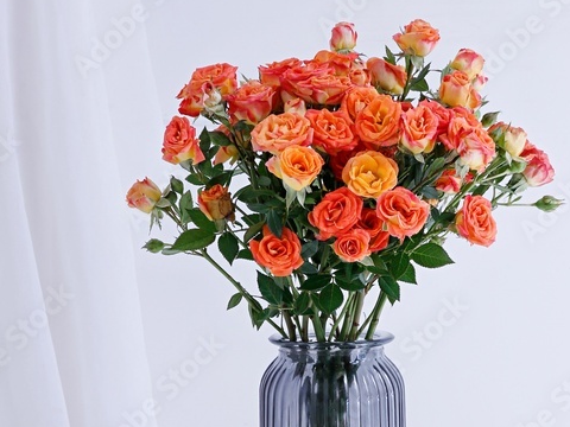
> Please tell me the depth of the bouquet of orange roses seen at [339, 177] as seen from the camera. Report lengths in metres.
I'd say 1.406 m.
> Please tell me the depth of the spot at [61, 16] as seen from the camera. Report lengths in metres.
I'd say 1.762 m.
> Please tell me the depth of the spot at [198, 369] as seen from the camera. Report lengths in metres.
I'd say 2.002 m.
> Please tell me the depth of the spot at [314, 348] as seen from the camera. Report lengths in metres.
I'd say 1.478 m.
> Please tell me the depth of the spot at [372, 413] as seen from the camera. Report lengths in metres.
I'd say 1.488 m.
